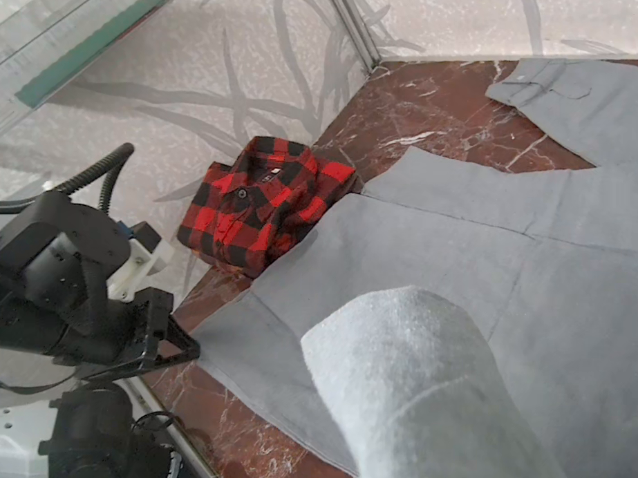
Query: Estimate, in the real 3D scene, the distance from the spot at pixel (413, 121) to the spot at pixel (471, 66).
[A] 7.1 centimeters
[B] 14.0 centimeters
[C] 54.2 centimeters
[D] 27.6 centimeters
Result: B
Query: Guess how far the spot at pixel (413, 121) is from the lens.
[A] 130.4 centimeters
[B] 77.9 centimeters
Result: B
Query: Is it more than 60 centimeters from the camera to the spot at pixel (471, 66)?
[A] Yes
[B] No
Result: A
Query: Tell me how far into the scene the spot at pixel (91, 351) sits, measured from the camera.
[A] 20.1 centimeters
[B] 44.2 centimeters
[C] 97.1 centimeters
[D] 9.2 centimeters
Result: B
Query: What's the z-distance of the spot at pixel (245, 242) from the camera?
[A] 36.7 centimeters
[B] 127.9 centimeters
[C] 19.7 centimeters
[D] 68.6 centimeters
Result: D
